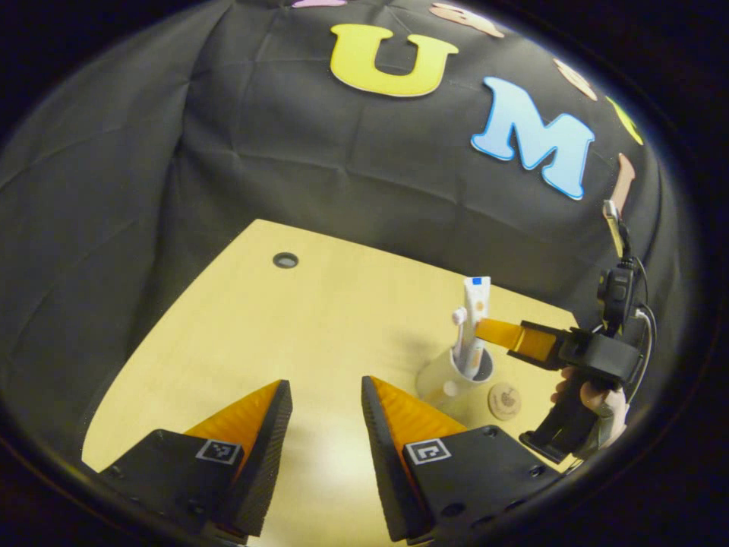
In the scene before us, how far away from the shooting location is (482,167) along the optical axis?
0.561m

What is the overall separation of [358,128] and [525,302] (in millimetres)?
787

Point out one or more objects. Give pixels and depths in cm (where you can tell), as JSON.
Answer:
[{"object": "toothbrush", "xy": [459, 335]}, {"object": "round coaster", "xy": [504, 400], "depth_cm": 36.2}, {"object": "white cup", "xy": [446, 379], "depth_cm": 31.7}]

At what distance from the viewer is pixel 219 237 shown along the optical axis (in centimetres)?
79.6

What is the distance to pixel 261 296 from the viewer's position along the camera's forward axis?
44.1cm

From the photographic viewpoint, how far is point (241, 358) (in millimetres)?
332

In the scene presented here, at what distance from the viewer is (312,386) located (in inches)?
13.50

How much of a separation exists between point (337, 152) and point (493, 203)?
1.553ft

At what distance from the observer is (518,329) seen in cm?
23.0

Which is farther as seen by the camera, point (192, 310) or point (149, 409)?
point (192, 310)

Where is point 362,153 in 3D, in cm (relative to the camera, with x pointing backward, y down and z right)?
(-59.0, -36.8, 0.8)

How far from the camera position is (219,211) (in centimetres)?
73.0

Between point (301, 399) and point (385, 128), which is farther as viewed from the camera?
point (385, 128)

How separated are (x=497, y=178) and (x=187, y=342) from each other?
848mm

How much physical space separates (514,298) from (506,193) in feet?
1.198

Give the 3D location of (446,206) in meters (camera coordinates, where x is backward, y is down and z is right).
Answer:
(-0.648, -0.215, 0.240)

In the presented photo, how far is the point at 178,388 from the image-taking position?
0.247 meters

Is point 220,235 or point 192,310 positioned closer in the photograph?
point 192,310
